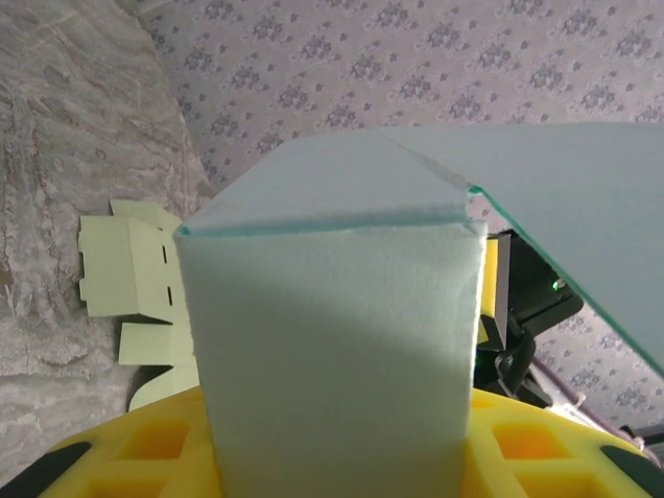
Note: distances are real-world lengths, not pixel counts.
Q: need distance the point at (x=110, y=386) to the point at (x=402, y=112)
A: 55.8 cm
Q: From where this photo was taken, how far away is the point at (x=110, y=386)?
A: 33.5 cm
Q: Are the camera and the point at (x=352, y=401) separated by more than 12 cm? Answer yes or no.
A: no
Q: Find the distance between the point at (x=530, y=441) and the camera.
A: 6.9 cm
